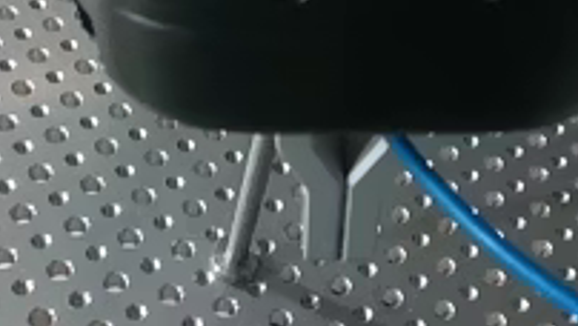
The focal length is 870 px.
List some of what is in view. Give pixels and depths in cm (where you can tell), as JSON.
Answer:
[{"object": "cable", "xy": [573, 307]}, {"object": "post", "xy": [247, 204], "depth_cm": 28.9}]

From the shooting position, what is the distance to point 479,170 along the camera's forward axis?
375 mm

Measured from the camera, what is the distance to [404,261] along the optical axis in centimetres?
33.6

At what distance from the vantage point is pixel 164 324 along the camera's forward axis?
0.983 ft

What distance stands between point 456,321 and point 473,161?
0.082 metres

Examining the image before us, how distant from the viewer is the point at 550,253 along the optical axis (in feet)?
1.158

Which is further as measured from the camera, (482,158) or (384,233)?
(482,158)

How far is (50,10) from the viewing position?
387 millimetres

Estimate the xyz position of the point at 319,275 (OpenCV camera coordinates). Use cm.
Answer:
(1.1, 4.2, 32.4)

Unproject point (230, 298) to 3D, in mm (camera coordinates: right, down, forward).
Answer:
(-21, 49, 312)

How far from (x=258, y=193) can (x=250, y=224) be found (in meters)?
0.017

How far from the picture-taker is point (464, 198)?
0.363 m

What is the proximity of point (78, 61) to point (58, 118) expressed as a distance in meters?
0.034

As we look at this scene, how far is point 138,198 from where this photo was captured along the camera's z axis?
334 millimetres

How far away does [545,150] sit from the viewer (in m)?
0.389

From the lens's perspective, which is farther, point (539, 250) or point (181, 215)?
point (539, 250)

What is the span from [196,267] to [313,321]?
0.047 meters

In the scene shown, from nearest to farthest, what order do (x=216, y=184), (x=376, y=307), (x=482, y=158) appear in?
(x=376, y=307), (x=216, y=184), (x=482, y=158)
